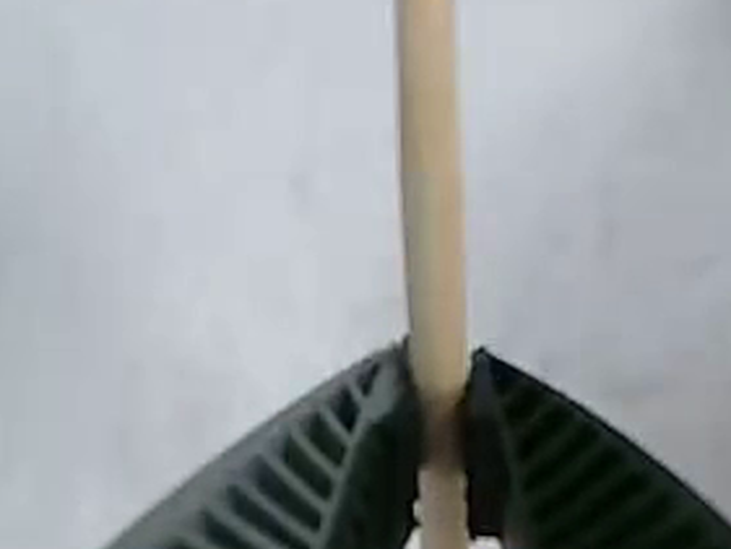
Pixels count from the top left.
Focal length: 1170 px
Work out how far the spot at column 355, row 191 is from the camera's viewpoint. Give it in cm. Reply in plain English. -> The z-distance from the camera to the spot at column 355, row 191 is 29.1 cm.
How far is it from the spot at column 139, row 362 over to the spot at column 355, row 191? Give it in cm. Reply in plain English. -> Measured point to point, the spot at column 139, row 362 and the spot at column 355, row 191 are 6.7 cm apart.
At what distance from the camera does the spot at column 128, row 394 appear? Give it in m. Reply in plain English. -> The spot at column 128, row 394 is at a depth of 0.296 m.
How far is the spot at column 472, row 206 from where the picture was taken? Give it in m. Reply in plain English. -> The spot at column 472, row 206 is at a depth of 0.285 m.
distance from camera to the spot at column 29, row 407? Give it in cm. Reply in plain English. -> The spot at column 29, row 407 sits 30.0 cm from the camera.
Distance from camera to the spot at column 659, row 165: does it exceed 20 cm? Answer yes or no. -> yes
